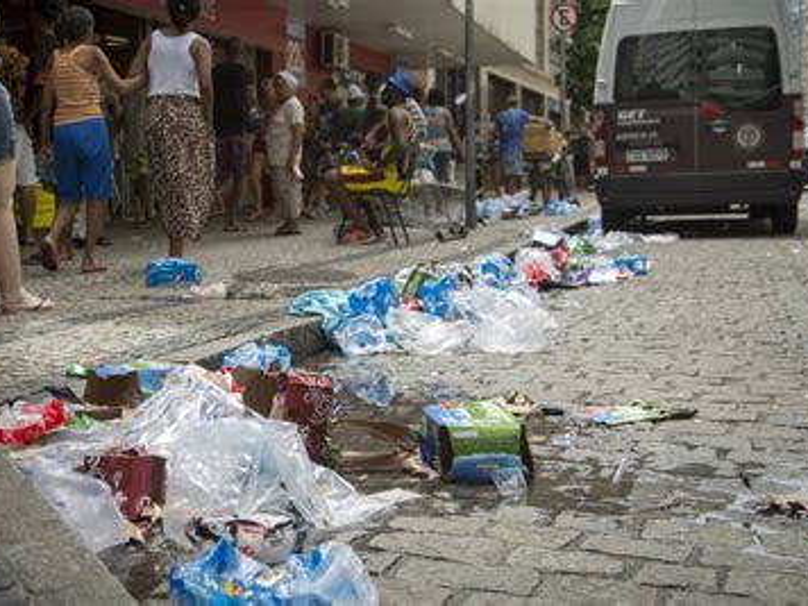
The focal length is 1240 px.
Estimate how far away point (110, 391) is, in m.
4.043
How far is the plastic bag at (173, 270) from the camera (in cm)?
793.4
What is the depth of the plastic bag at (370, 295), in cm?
660.5
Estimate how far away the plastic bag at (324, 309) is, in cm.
643.0
